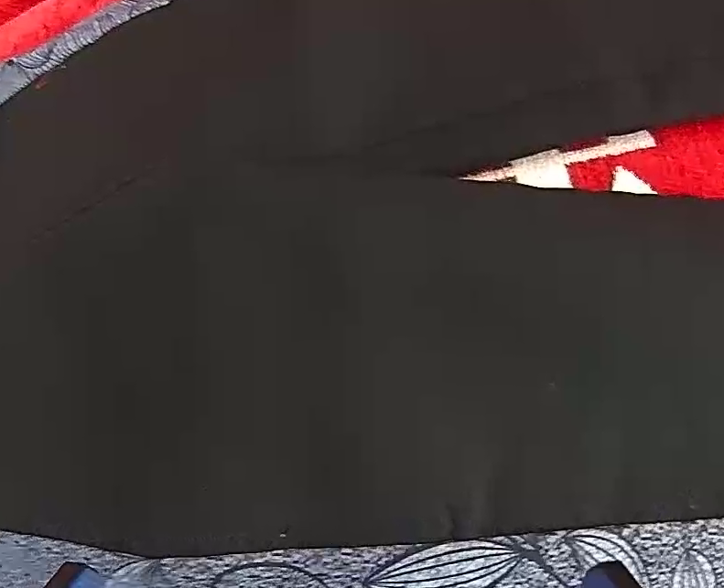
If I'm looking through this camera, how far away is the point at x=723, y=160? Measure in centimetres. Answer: 18.7
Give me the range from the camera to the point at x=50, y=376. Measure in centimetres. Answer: 20.8
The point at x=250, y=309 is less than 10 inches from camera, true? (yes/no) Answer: yes
